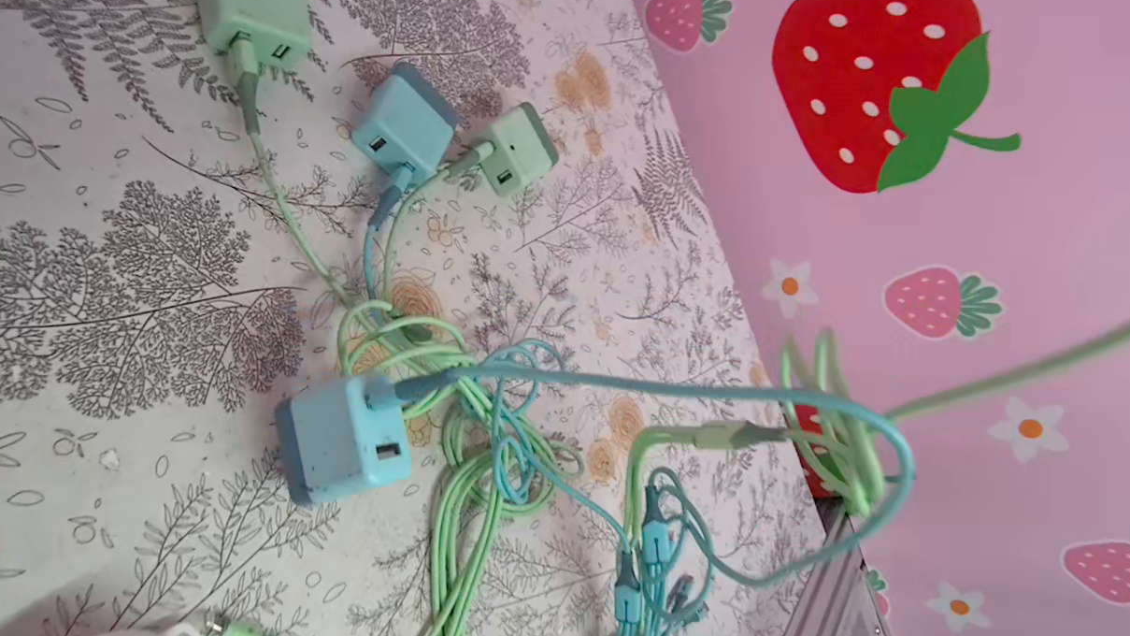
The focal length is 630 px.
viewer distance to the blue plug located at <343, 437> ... 245 millimeters
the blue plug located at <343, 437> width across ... 49 millimeters
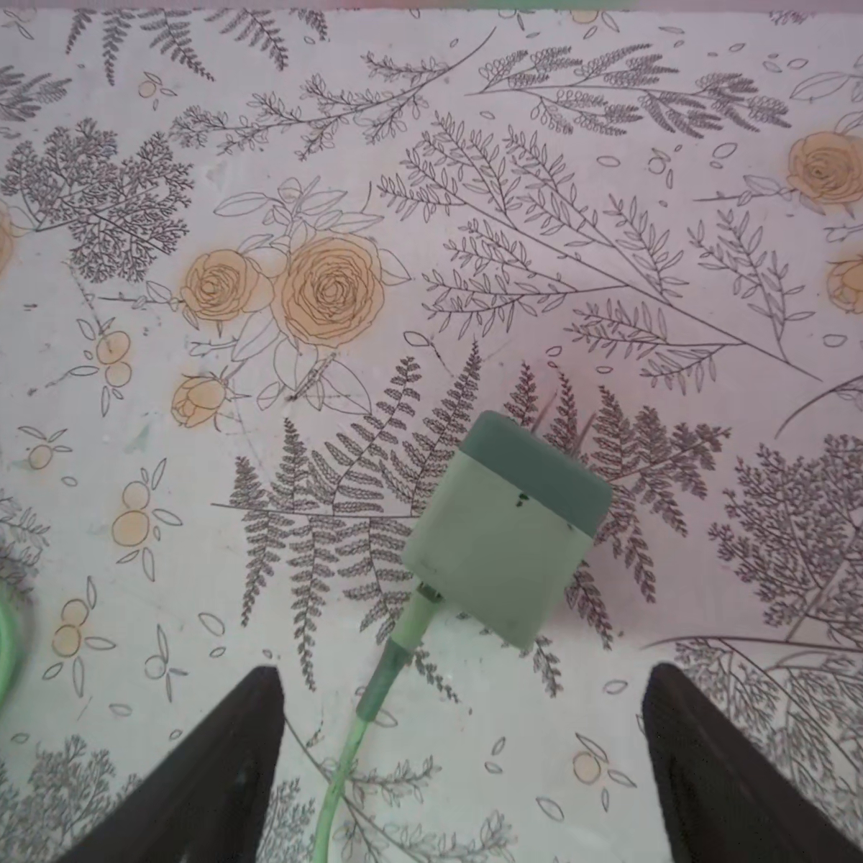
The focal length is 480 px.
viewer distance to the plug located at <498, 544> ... 122 millimeters
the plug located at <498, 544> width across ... 40 millimeters
